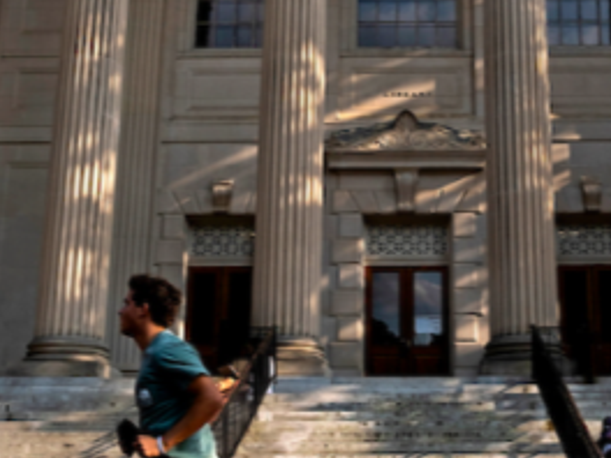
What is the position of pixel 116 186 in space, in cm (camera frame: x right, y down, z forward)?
(-315, -74, 2064)

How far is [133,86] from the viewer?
2108 centimetres

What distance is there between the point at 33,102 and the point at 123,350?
15.9 ft

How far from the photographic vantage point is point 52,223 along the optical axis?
1721cm

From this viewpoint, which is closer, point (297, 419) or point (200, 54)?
point (297, 419)

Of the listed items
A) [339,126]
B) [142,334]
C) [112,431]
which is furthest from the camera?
[339,126]

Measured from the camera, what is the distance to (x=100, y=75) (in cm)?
1753

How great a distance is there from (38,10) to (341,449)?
40.2 ft

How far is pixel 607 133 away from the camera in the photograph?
66.8 feet

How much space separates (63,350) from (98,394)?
221 cm

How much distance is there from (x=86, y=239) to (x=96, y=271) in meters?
0.47

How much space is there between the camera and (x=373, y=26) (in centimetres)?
2142

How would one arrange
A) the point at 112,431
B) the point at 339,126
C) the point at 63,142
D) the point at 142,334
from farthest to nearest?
the point at 339,126
the point at 63,142
the point at 112,431
the point at 142,334

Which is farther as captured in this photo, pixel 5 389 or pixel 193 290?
pixel 193 290

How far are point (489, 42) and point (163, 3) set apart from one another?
22.3ft

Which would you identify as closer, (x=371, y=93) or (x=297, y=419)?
(x=297, y=419)

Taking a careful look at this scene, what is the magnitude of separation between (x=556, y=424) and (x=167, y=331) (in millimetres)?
8127

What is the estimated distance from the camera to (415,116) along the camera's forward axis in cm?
2045

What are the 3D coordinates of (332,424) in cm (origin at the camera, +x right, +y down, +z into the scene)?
(30, 210, 1322)

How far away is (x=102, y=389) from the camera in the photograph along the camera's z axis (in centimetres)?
1502

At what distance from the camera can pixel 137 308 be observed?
5208 mm

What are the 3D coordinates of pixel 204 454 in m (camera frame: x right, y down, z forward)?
(-0.40, 0.90, 4.99)

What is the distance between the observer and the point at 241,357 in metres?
14.1
